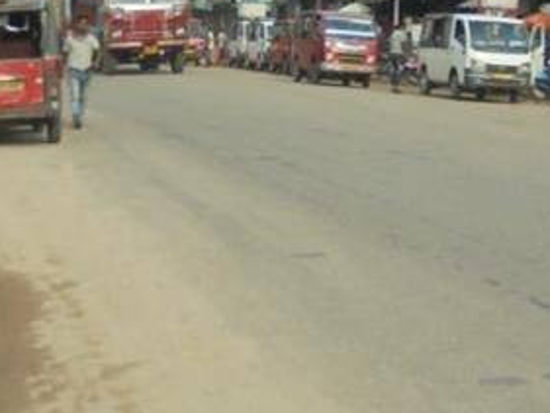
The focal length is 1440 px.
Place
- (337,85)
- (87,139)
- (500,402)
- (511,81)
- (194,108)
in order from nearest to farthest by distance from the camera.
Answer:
(500,402) < (87,139) < (194,108) < (511,81) < (337,85)

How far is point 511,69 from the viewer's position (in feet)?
108

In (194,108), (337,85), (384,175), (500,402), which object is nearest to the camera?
(500,402)

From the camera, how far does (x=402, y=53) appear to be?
4064 cm

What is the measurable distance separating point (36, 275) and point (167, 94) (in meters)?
21.8

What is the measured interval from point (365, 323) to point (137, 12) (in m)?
36.2

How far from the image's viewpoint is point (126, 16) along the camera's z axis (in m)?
43.8

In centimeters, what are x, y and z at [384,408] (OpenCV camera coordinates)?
(51, 93, 673)

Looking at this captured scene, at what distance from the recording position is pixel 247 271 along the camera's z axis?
1041cm

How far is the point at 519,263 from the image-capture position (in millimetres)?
10360

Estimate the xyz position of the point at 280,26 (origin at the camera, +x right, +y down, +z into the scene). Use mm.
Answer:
(203, -6360, 50830)

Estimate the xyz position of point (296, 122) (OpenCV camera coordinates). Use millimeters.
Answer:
(353, -1374, 23552)

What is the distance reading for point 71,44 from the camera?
2364 cm

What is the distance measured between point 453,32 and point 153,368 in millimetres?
27140

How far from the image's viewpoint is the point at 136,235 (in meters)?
12.2

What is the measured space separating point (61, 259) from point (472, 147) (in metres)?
9.21

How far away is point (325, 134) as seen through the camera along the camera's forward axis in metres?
21.2

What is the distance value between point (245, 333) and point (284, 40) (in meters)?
40.8

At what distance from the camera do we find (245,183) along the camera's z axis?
15.5 meters

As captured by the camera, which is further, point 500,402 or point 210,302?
point 210,302

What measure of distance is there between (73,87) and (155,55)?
21.0 metres

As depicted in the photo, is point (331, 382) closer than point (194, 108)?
Yes

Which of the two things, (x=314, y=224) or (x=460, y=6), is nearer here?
(x=314, y=224)
